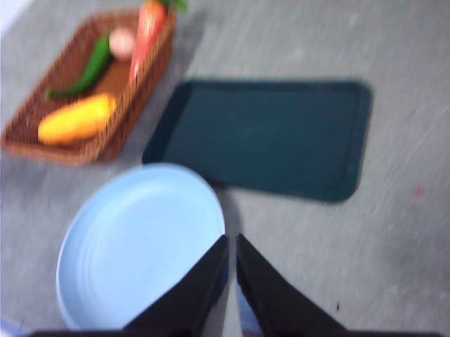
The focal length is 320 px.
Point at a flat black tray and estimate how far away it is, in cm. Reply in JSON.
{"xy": [264, 137], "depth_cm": 37.8}
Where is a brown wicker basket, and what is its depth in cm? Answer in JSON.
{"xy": [43, 151], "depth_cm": 40.1}
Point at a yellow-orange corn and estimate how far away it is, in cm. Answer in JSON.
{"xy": [76, 120], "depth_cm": 43.6}
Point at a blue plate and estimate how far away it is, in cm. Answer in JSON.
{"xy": [140, 242], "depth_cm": 36.4}
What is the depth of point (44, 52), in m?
0.668
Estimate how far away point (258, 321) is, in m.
0.073
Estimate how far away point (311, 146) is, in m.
0.353
